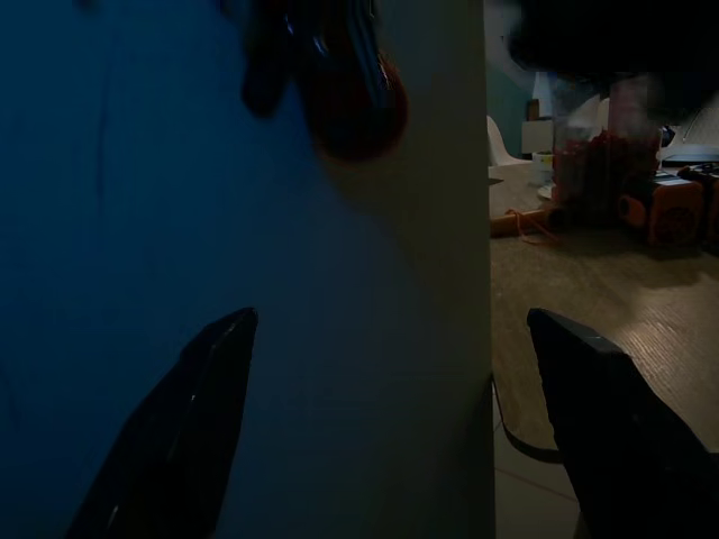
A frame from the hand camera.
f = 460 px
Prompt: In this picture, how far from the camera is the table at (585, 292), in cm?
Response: approximately 49.8 centimeters

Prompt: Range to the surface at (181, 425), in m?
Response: approximately 0.070 meters

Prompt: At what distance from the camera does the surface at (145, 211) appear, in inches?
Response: approximately 5.6 inches

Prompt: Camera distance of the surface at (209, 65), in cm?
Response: approximately 15.3 centimeters

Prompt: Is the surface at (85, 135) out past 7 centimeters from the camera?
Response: yes

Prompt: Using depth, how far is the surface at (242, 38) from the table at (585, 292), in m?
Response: approximately 0.454 meters

